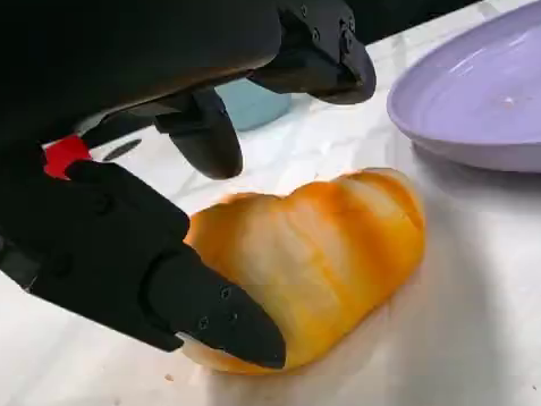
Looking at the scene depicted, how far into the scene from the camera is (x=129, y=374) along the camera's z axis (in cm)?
19.1

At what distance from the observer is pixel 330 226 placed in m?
0.143

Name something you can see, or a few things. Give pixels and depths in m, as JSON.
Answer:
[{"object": "bread", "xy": [311, 261], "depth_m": 0.138}]

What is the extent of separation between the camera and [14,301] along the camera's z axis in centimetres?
32.3

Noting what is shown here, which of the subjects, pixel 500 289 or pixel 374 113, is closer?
pixel 500 289

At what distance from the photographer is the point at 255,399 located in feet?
0.489

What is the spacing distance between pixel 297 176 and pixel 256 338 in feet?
0.568

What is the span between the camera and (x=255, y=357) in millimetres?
123

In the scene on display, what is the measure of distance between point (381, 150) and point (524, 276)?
0.136 meters

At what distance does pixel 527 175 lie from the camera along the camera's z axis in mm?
179

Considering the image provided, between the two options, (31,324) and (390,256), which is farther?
(31,324)

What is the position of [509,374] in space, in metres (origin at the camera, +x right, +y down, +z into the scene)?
(0.062, 0.045, 0.116)

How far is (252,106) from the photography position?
389mm

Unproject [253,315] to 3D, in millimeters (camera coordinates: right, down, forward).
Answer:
(-4, 30, 120)

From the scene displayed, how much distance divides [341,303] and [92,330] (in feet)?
0.505

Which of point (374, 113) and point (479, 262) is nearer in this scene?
point (479, 262)

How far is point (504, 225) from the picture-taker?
16.2cm
